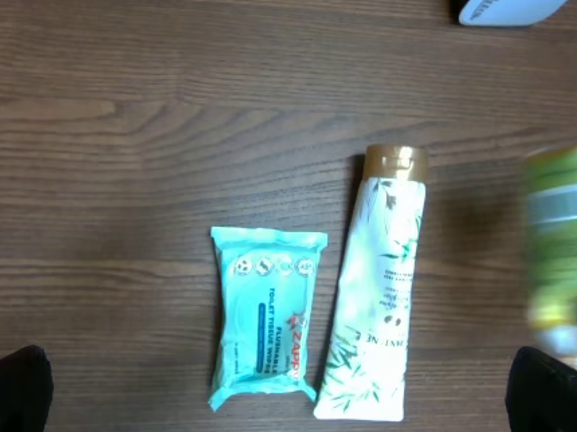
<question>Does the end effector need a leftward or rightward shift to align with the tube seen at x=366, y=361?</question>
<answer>right</answer>
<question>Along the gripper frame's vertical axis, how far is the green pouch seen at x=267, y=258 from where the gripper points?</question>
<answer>down by 9.5 cm</answer>
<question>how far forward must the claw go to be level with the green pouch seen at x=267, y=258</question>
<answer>20.3 cm</answer>
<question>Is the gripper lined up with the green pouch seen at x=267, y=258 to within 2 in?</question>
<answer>no</answer>
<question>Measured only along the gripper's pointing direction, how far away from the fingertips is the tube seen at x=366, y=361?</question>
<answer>16.7 cm</answer>
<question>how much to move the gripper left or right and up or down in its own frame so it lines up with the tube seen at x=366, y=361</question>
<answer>right by 6.9 cm, down by 16.1 cm</answer>
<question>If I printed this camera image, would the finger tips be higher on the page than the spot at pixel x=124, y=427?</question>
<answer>yes</answer>
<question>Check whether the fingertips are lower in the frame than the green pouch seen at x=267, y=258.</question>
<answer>yes</answer>
